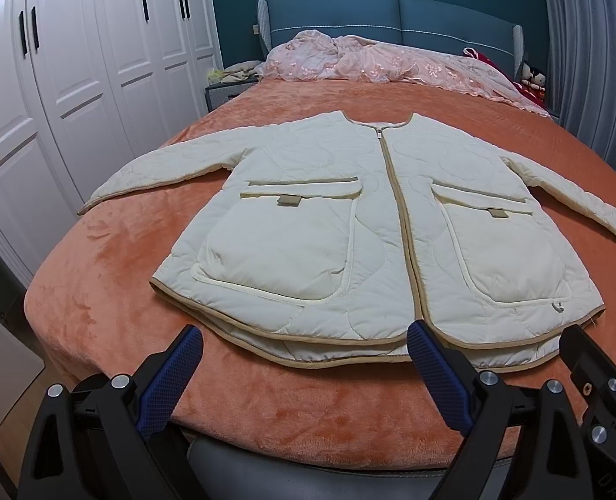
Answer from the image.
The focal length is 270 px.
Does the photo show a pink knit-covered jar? no
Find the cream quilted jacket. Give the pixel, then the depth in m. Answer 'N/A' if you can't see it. <373, 235>, 0.278 m
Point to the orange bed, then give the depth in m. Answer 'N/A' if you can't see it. <99, 296>, 0.251 m
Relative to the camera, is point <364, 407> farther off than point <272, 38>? no
